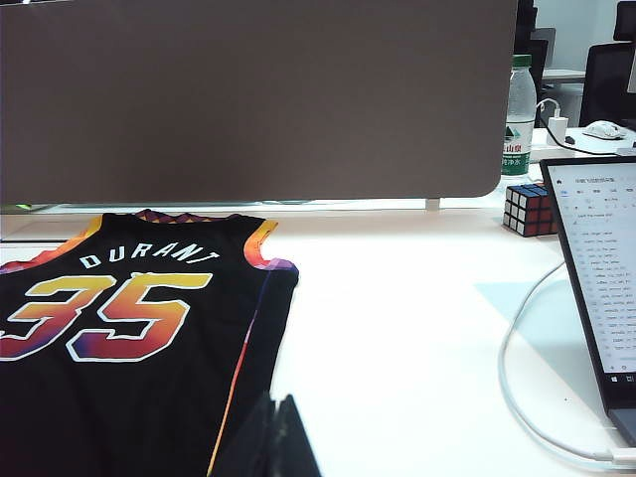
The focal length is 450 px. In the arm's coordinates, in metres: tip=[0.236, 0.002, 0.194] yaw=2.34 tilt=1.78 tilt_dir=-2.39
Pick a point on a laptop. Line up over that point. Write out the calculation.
Laptop: at (601, 288)
Where the gripper would land: below the picture
Gap right in the picture ≈ 0.216 m
Gap up in the picture ≈ 0.242 m
Picture right, in the arm's axes = (cos(yaw), sin(yaw)) = (cos(2.34), sin(2.34)) = (-0.696, 0.718)
Picture up, in the arm's axes = (-sin(yaw), cos(yaw)) = (-0.718, -0.696)
Move = gap right × picture right + gap up × picture up = 0.216 × (-0.696, 0.718) + 0.242 × (-0.718, -0.696) = (-0.324, -0.013) m
New position = tip + move = (0.236, 0.002) + (-0.324, -0.013) = (-0.088, -0.011) m
Length of the move = √((-0.324)² + (-0.013)²) = 0.324 m
Lined up before the move (within 0.02 m)? 0.324 ≥ 0.02, so no
